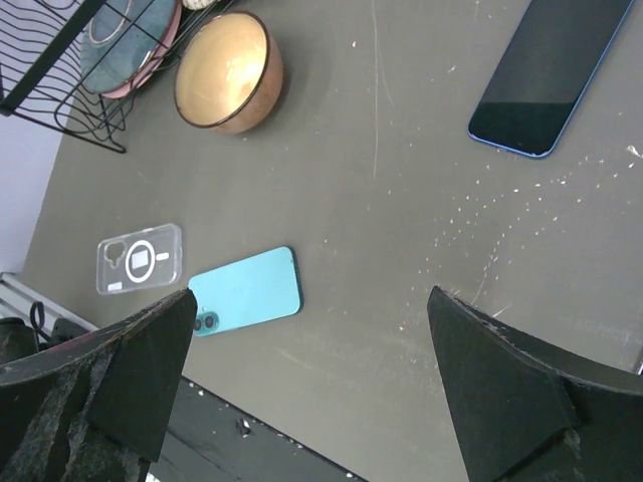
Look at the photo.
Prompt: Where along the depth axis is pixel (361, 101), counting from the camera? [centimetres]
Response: The depth is 39.8 cm.

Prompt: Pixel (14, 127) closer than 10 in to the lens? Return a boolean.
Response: False

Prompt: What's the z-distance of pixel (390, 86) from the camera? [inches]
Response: Looks like 15.2 in.

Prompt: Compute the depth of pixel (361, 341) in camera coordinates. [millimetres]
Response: That's 358 mm.

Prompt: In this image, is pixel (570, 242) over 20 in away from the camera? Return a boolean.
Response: False

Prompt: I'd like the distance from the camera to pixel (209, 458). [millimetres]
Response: Looks like 410 mm.

